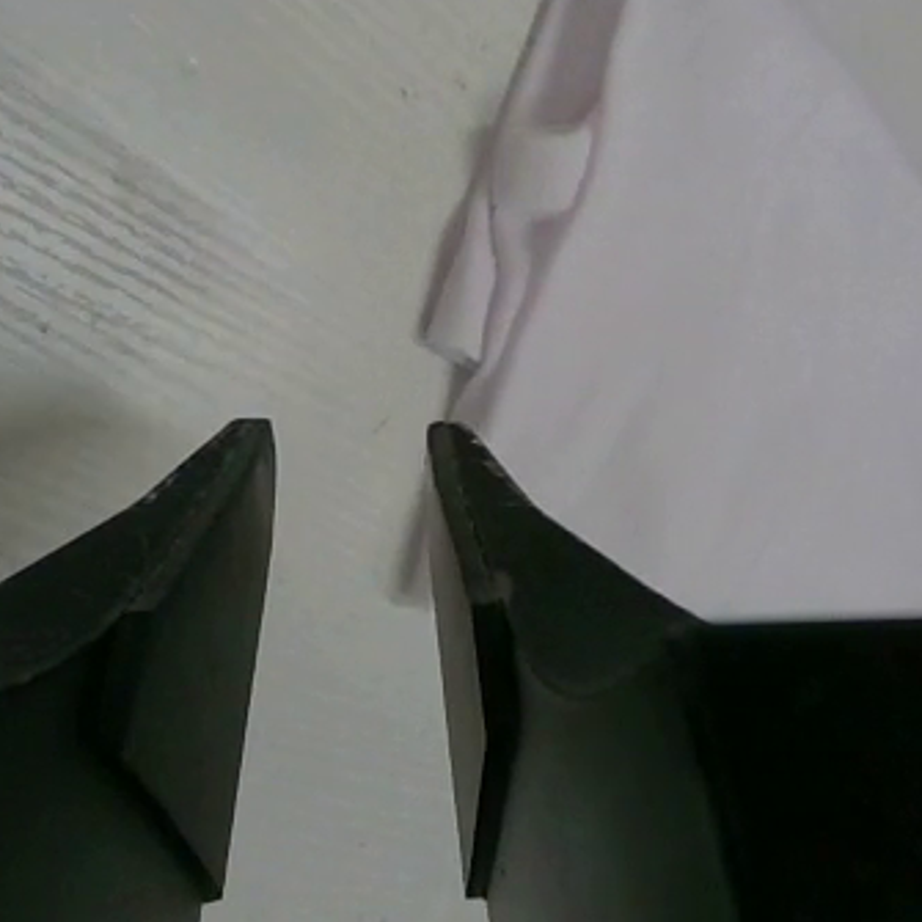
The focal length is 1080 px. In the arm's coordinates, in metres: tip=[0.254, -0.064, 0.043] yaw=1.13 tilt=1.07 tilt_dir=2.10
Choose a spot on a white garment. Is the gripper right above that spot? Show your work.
White garment: pixel (738, 350)
Where the gripper would land: (199, 420)
Error right in the picture: about 0.178 m
Error up in the picture: about -0.001 m
Picture right, in the arm's axes = (cos(yaw), sin(yaw)) = (cos(1.13), sin(1.13)) = (0.427, 0.904)
Picture up, in the arm's axes = (-sin(yaw), cos(yaw)) = (-0.904, 0.427)
Move = error right * picture right + error up * picture up = 0.178 * (0.427, 0.904) + (-0.001) * (-0.904, 0.427) = (0.077, 0.160) m
New position = tip + move = (0.254, -0.064) + (0.077, 0.160) = (0.331, 0.096) m
Distance to move = sqrt(0.077^2 + 0.160^2) = 0.178 m
Lined up (within 0.02 m)? 0.178 >= 0.02, so no
